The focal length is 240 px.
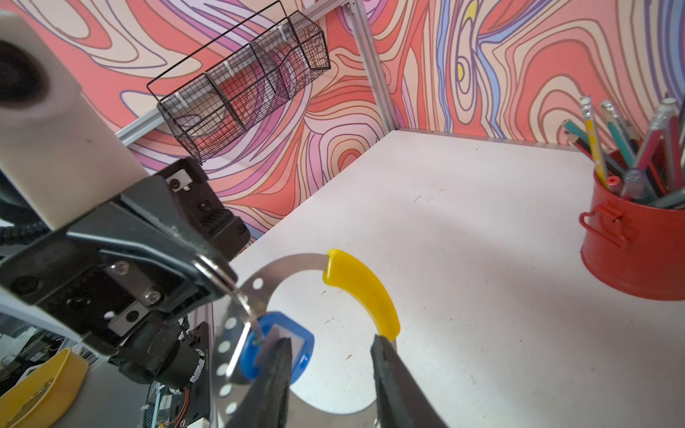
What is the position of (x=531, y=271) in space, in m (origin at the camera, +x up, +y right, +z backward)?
(-0.070, 0.261, -0.306)

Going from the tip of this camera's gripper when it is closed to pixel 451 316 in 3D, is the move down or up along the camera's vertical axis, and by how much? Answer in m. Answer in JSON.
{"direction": "down", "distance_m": 0.077}

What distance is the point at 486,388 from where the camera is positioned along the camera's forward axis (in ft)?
0.82

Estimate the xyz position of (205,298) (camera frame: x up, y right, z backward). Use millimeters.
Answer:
(-33, -51, -99)

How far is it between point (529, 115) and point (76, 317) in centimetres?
67.0

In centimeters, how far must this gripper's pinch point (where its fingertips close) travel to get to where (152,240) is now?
8.0

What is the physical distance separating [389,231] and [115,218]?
42.7 cm

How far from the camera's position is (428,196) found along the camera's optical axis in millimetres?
493

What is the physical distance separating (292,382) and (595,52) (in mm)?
561

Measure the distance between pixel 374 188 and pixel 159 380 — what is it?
0.55 meters

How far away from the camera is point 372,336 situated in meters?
0.34

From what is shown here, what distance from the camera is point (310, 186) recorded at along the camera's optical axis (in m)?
0.79

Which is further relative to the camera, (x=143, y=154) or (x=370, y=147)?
(x=370, y=147)

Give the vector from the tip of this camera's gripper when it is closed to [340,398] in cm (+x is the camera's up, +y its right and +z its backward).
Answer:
(-17.3, 1.6, -21.2)

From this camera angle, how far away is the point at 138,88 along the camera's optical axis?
0.53 meters

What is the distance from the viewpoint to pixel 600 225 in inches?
9.33

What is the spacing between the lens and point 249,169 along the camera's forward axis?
689 millimetres

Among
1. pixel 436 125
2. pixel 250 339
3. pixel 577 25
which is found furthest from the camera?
pixel 436 125

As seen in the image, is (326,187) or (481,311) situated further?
(326,187)

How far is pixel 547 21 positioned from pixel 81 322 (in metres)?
0.64

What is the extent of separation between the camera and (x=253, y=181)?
705 millimetres

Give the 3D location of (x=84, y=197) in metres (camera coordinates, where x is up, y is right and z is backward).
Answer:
(0.008, -0.129, -0.126)

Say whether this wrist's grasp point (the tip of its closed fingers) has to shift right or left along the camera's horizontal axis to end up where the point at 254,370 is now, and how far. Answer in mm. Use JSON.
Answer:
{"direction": "left", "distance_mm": 26}

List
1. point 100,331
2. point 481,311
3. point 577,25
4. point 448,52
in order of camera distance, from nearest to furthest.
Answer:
point 100,331
point 481,311
point 577,25
point 448,52

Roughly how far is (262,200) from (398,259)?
46.5 centimetres

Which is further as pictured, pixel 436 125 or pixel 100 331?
pixel 436 125

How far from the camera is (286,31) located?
0.59 meters
